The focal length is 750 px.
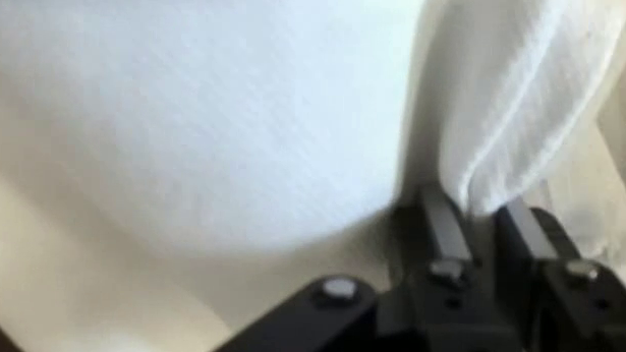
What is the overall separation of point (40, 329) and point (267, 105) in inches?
2.87

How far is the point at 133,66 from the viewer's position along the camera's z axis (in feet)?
0.457

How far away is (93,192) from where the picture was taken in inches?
6.05

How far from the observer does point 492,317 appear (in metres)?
0.112

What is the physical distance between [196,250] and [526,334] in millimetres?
69

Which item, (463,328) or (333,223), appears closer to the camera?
(463,328)

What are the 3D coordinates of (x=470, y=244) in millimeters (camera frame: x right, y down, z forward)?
(34, 15, 159)

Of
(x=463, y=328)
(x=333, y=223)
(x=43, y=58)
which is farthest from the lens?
(x=333, y=223)

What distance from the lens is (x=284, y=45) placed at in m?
0.141

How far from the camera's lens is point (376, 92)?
0.150 metres

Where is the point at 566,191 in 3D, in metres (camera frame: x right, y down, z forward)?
(0.057, 0.004, 0.168)

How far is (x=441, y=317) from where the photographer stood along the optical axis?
0.371ft

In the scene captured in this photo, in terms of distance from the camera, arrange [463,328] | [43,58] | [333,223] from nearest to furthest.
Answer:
1. [463,328]
2. [43,58]
3. [333,223]

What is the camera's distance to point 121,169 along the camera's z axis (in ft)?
0.490

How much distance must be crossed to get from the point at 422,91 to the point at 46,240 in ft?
0.284

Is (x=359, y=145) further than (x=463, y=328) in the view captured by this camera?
Yes

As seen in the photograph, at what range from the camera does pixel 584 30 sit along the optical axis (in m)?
0.146

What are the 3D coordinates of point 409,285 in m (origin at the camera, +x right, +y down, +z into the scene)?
(0.016, 0.018, 0.126)

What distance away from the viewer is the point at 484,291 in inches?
4.89

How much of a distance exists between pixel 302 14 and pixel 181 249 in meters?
0.056

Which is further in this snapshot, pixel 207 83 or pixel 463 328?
pixel 207 83

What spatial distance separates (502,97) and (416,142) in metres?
0.021
